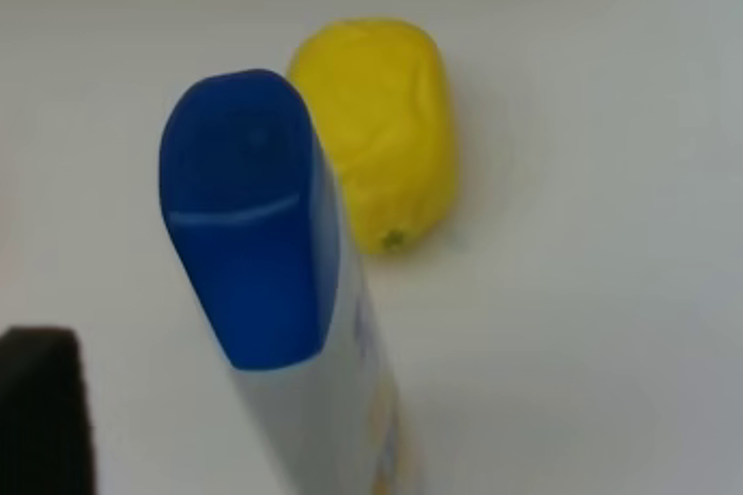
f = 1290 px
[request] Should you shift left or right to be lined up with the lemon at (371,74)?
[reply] Left.
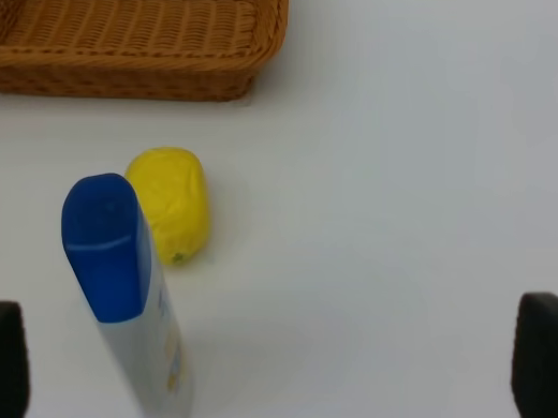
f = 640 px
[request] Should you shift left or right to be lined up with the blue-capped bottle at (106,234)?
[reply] Left.
